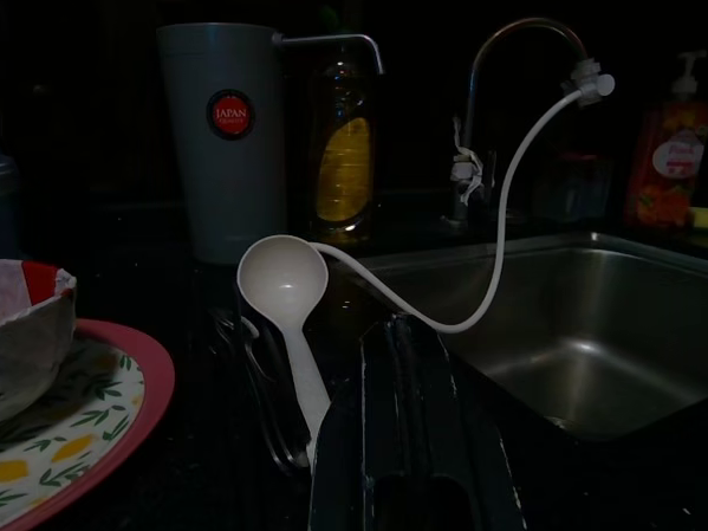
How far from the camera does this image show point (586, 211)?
827mm

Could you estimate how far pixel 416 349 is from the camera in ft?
0.301

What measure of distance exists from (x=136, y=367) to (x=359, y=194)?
1.316 feet

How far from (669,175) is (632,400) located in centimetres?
35.4

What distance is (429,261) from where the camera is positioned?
0.657 meters

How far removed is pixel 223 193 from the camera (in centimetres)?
48.7

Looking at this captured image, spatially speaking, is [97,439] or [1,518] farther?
[97,439]

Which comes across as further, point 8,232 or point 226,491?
point 8,232

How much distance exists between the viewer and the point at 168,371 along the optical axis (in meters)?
0.272

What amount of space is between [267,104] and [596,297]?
0.586 m

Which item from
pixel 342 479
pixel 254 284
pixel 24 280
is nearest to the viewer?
pixel 342 479

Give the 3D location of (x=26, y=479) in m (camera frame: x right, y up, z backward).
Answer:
(-0.139, -0.091, -0.204)

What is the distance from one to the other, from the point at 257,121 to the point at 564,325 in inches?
23.05

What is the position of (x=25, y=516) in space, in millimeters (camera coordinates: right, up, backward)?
(-122, -93, -178)

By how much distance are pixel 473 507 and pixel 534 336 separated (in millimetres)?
758

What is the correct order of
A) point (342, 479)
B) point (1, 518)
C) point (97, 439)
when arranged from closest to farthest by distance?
point (342, 479) → point (1, 518) → point (97, 439)

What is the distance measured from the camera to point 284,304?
370 mm

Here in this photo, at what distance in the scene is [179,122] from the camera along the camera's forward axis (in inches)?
18.60

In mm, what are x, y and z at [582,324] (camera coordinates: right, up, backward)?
(368, -95, -770)

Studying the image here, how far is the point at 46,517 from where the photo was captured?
17.6 centimetres

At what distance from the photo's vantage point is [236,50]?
0.447 m

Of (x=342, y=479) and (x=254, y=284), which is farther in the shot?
(x=254, y=284)

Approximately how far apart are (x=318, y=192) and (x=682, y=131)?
1.871ft
